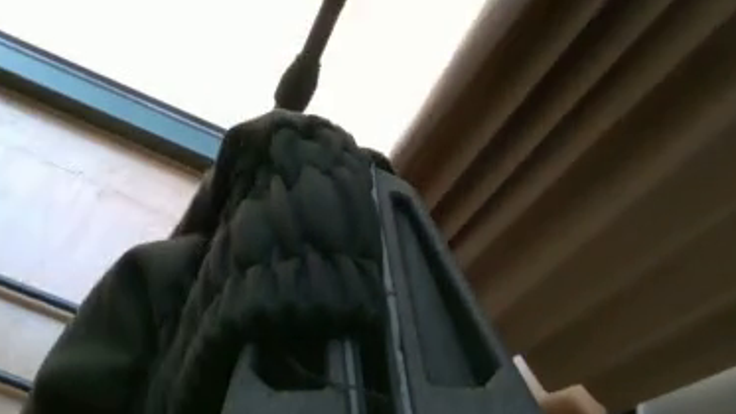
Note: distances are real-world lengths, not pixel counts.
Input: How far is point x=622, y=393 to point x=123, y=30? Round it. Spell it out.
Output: One hundred thirty-six centimetres
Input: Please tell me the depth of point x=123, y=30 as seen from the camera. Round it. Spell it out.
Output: One hundred forty-three centimetres
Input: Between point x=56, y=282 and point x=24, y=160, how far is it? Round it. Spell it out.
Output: Twenty-nine centimetres
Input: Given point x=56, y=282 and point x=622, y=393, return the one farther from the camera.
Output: Point x=622, y=393
